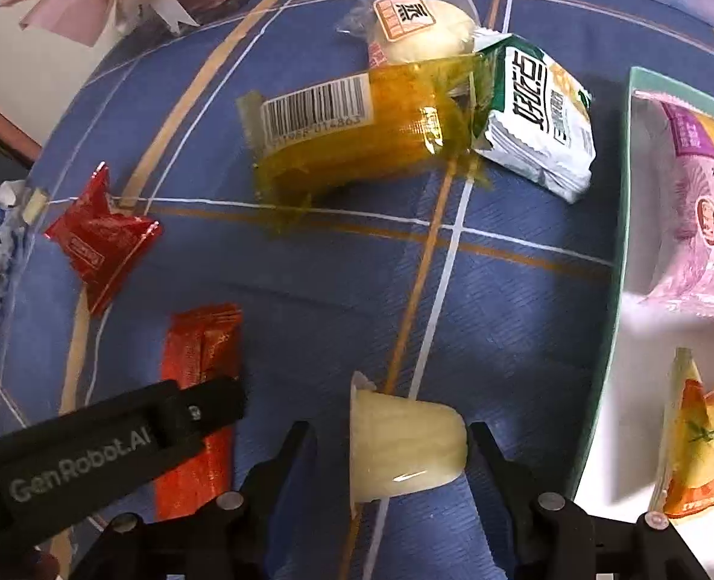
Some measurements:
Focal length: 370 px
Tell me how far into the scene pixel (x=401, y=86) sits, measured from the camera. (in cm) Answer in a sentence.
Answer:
The depth of pixel (x=401, y=86) is 12.2 centimetres.
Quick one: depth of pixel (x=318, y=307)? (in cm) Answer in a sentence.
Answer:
From the viewpoint of this photo, pixel (x=318, y=307) is 15.3 centimetres away.
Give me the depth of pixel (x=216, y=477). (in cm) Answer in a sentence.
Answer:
In this image, the depth of pixel (x=216, y=477) is roughly 13.0 centimetres.
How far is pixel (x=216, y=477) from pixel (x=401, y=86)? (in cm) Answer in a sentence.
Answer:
Taking depth into account, pixel (x=216, y=477) and pixel (x=401, y=86) are 16.9 centimetres apart.
